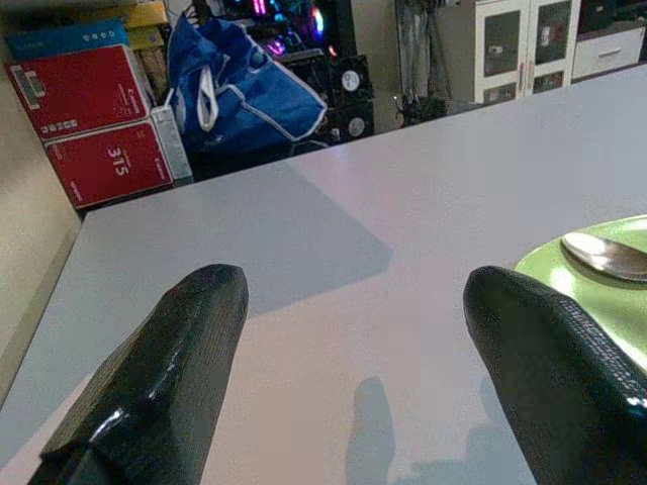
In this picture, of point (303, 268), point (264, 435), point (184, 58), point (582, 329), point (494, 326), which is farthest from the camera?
point (184, 58)

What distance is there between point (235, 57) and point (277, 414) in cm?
68.7

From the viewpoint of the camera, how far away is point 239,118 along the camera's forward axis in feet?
2.39

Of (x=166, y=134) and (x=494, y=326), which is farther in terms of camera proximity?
(x=166, y=134)

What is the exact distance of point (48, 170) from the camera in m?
0.58

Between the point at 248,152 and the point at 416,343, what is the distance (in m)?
0.59

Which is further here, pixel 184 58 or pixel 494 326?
pixel 184 58

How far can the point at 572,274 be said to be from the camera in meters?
0.28

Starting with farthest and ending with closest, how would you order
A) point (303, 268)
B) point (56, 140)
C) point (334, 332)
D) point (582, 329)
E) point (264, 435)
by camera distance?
point (56, 140) → point (303, 268) → point (334, 332) → point (264, 435) → point (582, 329)

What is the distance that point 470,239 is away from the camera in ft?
1.15

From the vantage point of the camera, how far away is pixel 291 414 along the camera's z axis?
22.4 centimetres

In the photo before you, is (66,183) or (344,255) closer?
(344,255)

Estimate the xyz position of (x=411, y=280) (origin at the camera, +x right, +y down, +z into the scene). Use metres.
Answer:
(0.064, 0.030, 0.315)

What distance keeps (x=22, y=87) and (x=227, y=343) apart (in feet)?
2.17

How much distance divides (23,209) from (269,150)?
1.351ft

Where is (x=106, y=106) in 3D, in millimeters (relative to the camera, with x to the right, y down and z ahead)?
(-326, -198, 603)

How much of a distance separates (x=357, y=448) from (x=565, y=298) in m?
0.16

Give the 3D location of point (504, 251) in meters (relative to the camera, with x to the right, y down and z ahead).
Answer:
(0.140, 0.008, 0.324)

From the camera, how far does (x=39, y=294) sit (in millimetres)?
442

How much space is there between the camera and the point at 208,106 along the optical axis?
0.69m

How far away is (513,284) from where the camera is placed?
0.08 meters

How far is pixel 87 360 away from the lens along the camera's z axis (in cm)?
29.6
